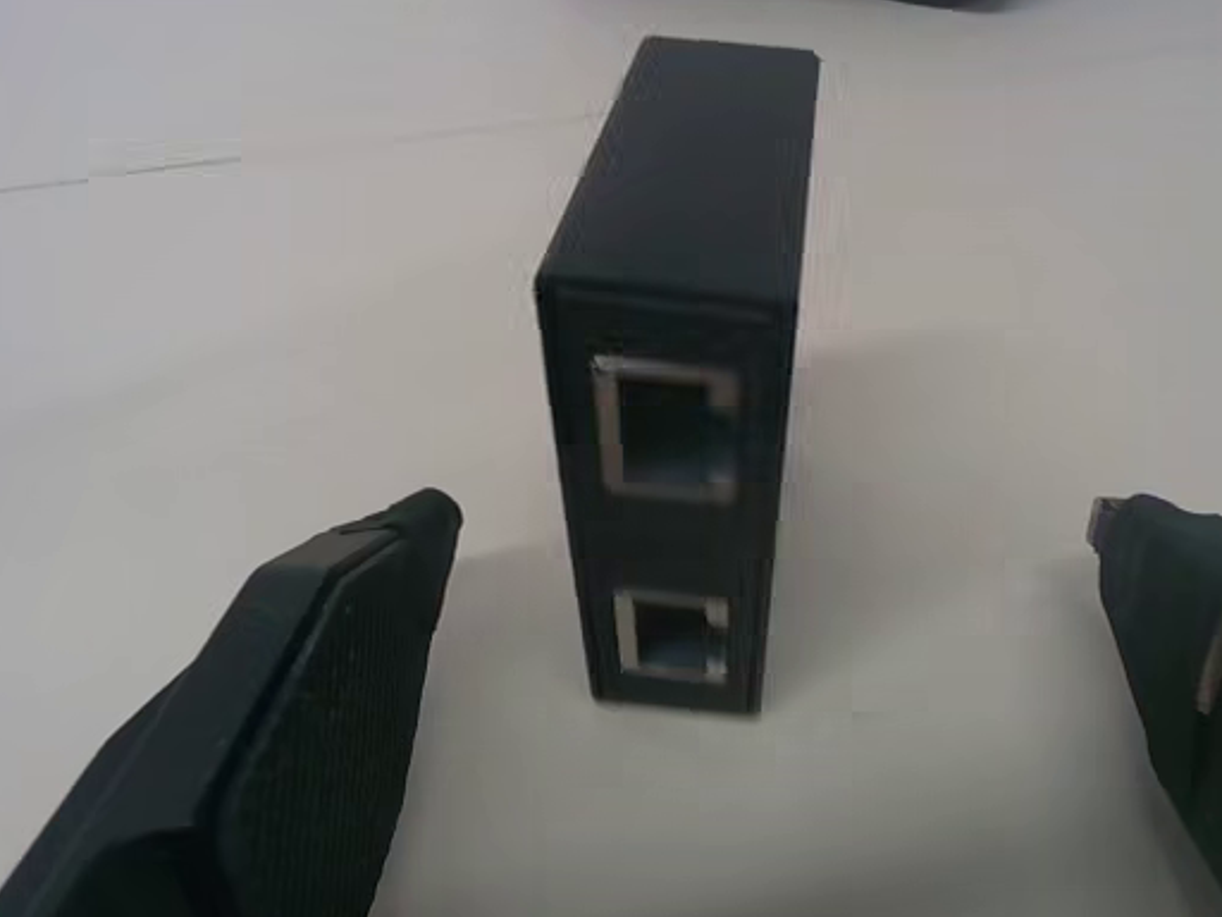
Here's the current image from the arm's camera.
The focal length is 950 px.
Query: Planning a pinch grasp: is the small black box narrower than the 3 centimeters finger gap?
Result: Yes
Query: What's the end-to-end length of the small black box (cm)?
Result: 7.0
